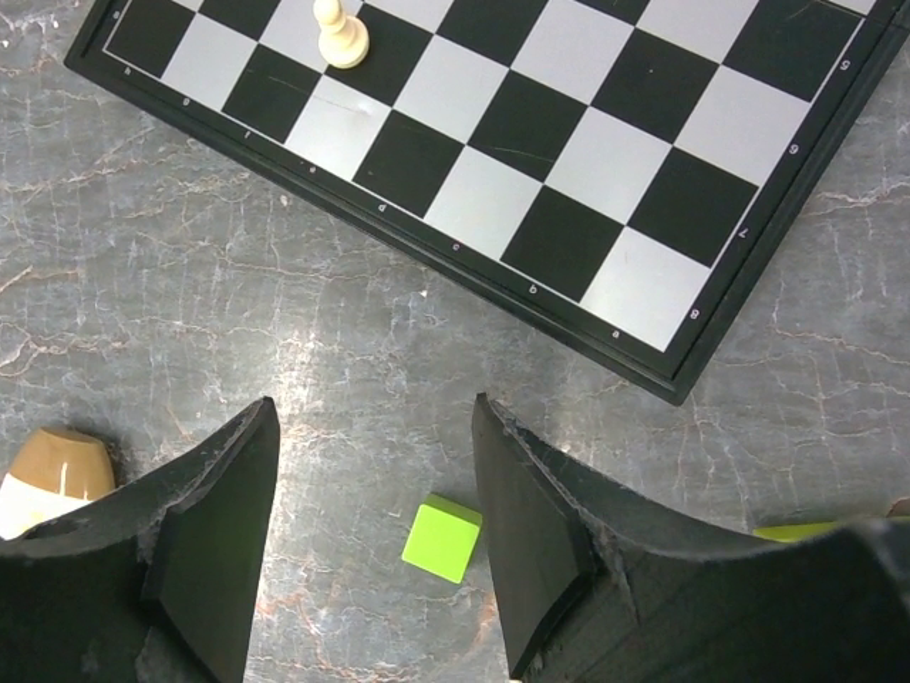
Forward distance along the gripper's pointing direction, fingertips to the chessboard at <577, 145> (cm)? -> 13.2 centimetres.
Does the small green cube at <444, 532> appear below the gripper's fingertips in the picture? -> Yes.
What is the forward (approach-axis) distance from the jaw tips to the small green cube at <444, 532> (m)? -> 0.013 metres.
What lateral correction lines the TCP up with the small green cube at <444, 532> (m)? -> Right by 0.026 metres.
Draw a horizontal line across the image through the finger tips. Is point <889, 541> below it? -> Yes.
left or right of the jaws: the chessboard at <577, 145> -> Right.
